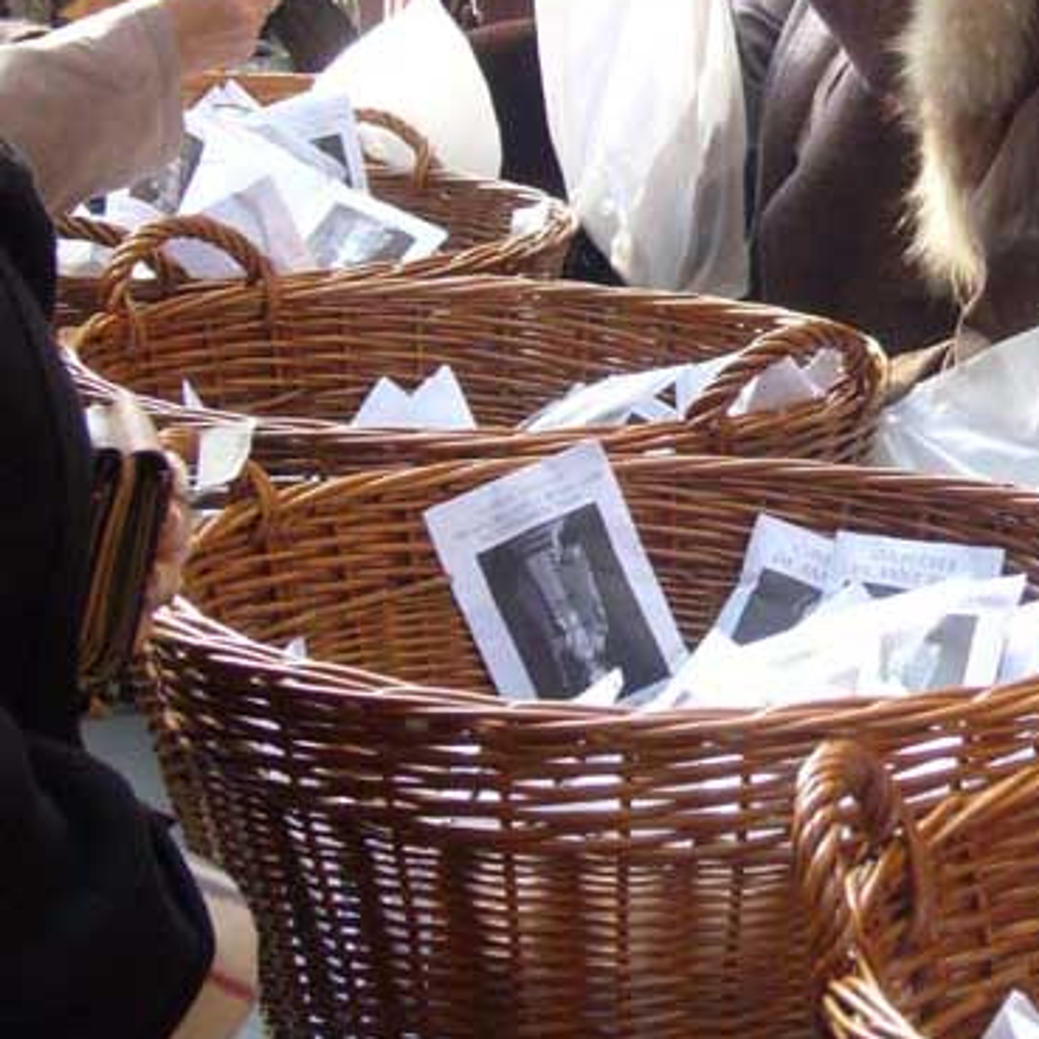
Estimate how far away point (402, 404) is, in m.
2.57
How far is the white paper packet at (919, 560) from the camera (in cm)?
204.9
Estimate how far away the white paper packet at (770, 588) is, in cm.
210.9
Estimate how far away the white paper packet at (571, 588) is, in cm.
204.7
